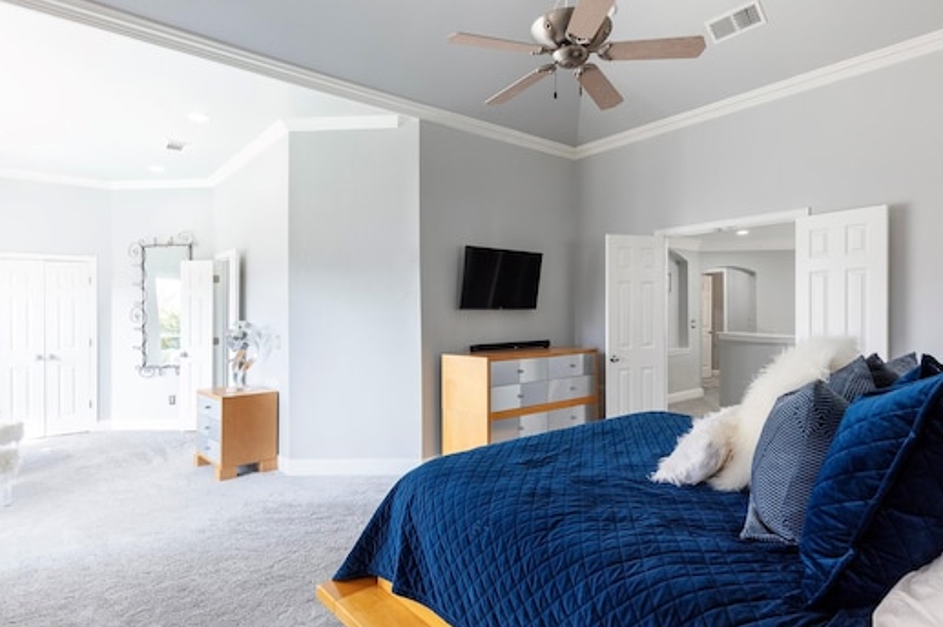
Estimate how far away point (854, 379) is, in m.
1.623
